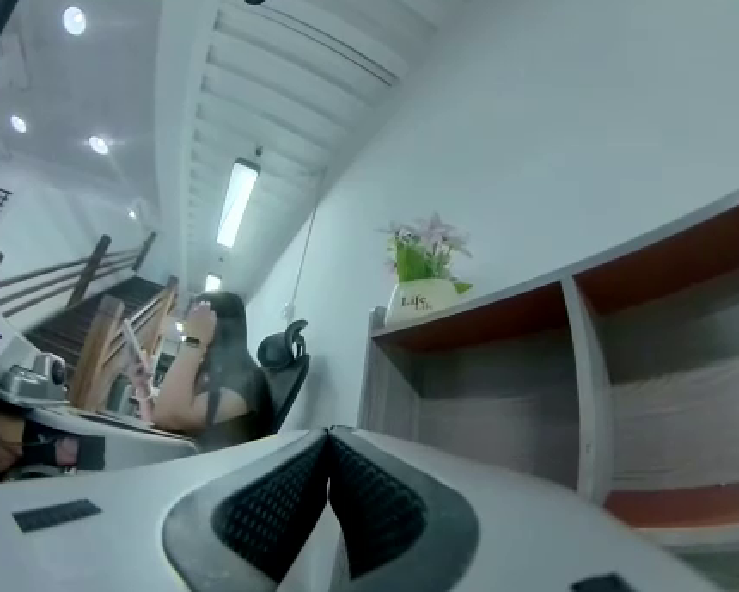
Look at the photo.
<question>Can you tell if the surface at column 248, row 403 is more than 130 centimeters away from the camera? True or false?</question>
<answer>False.</answer>
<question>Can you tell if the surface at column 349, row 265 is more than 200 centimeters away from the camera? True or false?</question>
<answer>False.</answer>
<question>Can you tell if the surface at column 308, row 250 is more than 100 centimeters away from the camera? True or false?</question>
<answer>True.</answer>
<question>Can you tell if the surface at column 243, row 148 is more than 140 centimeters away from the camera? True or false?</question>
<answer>True.</answer>
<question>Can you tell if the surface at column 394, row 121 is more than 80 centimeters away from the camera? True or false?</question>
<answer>True.</answer>
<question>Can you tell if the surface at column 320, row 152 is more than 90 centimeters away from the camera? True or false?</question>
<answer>True.</answer>
